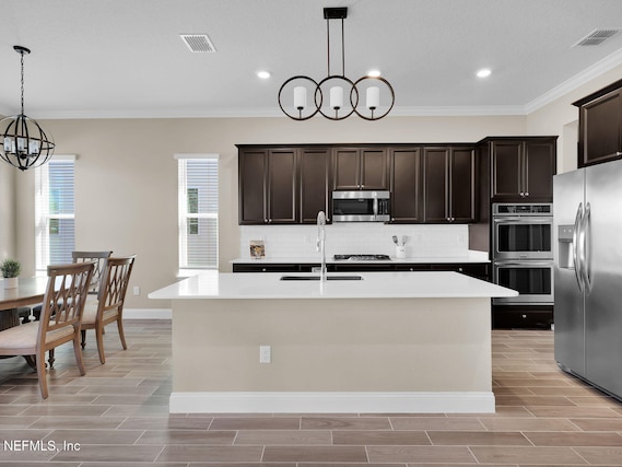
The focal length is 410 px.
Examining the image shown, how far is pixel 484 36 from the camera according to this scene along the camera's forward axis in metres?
3.54

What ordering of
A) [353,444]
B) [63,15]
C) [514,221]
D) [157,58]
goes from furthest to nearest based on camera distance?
[514,221] > [157,58] > [63,15] > [353,444]

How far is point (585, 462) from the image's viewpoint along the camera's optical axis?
86.0 inches

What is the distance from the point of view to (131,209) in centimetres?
572

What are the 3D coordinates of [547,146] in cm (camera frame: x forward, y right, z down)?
(502, 286, -106)

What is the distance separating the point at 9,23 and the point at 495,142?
16.4ft

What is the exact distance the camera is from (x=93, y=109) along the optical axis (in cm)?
561

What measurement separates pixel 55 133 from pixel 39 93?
2.91ft

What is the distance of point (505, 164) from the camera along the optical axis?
16.5 feet

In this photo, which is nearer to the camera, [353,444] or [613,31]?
[353,444]

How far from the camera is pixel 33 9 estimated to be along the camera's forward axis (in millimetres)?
3048

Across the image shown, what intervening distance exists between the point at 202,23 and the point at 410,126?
10.7ft

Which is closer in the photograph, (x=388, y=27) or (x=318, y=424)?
(x=318, y=424)

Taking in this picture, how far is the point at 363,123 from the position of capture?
5644 mm

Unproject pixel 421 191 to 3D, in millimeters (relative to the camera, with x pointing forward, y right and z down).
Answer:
(5350, 1430, -538)

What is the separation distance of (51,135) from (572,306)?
21.2 feet

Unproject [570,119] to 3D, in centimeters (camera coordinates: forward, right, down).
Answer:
(477, 299, -131)

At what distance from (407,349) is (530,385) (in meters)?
1.24

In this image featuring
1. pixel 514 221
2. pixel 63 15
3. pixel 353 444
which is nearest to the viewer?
pixel 353 444

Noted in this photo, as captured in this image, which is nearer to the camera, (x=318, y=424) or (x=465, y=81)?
(x=318, y=424)

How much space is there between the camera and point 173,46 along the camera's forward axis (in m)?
3.70

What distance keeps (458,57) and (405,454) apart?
11.5 feet

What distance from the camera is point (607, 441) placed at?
2.40 meters
